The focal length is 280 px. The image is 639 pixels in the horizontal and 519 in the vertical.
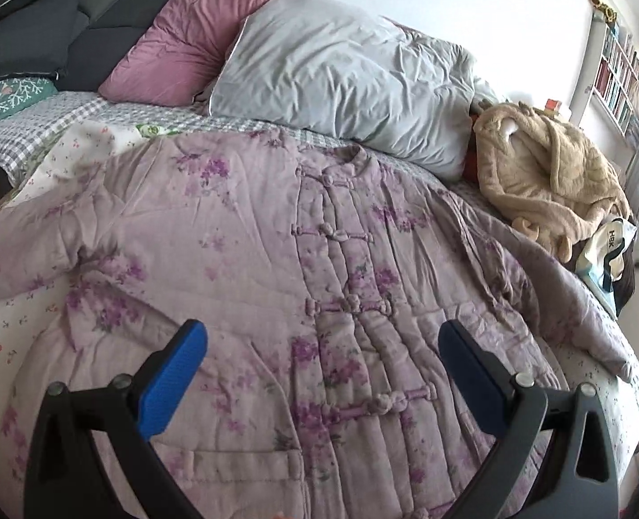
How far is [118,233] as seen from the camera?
0.204 meters

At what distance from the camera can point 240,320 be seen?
21.8cm

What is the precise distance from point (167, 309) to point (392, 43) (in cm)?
92.2

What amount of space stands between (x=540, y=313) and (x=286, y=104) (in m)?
0.678

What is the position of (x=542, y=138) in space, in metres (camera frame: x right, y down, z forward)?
(0.677, -0.360, 0.569)

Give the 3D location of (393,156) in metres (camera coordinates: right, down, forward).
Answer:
(0.211, -0.291, 0.727)

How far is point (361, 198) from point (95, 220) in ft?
1.159

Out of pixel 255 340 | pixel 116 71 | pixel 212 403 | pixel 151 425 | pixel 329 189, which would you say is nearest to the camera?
pixel 151 425

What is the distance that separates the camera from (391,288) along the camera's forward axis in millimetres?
304

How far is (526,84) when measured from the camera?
83.0 cm

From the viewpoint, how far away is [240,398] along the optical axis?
16.9 centimetres

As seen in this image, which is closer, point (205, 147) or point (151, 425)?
point (151, 425)

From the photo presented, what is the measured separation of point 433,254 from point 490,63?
1068mm

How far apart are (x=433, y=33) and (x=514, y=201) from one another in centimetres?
69.0

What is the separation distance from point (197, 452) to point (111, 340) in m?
0.103

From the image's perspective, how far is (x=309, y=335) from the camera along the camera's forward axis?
232 mm

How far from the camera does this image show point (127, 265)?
0.633ft

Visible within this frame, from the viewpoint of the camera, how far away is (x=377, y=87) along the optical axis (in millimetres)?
604

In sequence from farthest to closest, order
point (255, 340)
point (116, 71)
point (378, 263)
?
point (116, 71)
point (378, 263)
point (255, 340)

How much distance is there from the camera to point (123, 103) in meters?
0.578

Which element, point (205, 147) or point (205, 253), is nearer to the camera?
point (205, 253)

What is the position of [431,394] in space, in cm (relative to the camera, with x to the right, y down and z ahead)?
(10.0, 12.2, 21.3)

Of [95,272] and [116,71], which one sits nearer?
[95,272]
